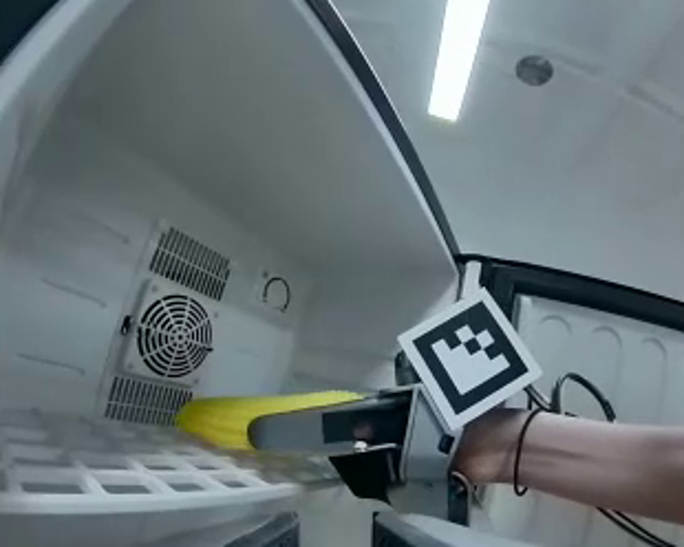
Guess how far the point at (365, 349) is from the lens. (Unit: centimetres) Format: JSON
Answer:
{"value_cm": 37.8}
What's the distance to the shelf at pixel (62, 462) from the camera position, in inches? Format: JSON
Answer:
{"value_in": 4.5}
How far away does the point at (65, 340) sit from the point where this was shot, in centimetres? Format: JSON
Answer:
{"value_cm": 21.2}
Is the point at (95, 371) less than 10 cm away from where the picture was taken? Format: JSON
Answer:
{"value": false}
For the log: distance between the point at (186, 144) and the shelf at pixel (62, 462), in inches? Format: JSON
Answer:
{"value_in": 8.8}
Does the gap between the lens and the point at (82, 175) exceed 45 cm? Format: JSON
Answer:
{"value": false}
